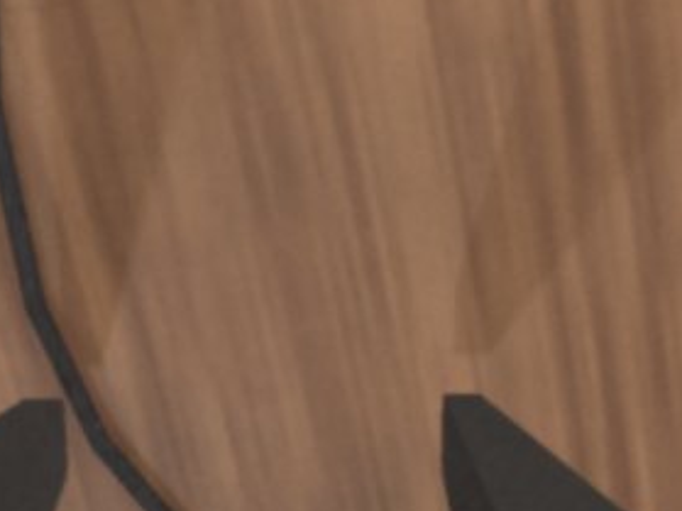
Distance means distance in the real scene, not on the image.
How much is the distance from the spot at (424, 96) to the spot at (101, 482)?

Estimated: 10 cm.

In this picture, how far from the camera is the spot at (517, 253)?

17 cm from the camera.

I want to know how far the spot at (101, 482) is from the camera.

The camera is 18 cm from the spot at (101, 482).

